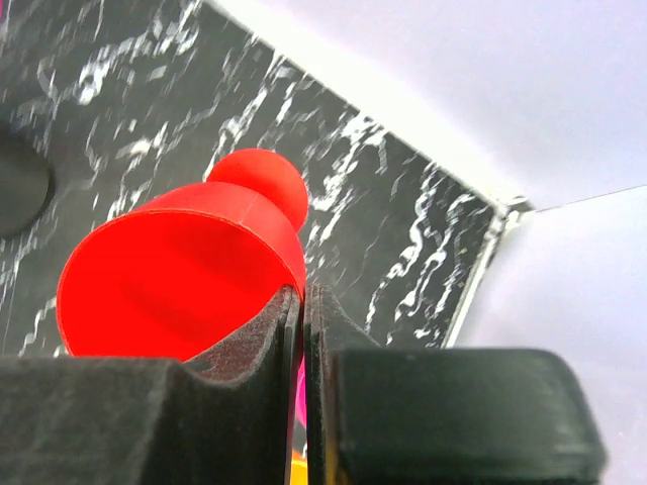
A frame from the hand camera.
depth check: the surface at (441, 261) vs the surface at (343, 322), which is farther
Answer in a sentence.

The surface at (441, 261) is the more distant one.

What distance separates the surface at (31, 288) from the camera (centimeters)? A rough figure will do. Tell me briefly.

Around 39 cm.

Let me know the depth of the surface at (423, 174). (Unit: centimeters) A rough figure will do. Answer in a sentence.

I'd say 57 cm.

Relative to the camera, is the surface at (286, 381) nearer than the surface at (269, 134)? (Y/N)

Y

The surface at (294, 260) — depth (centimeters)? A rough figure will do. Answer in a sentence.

I'd estimate 14 cm.

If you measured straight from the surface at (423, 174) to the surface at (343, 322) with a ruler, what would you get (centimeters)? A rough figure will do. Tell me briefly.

Roughly 50 cm.

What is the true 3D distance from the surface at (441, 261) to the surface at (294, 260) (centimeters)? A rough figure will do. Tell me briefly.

Roughly 46 cm in a straight line.

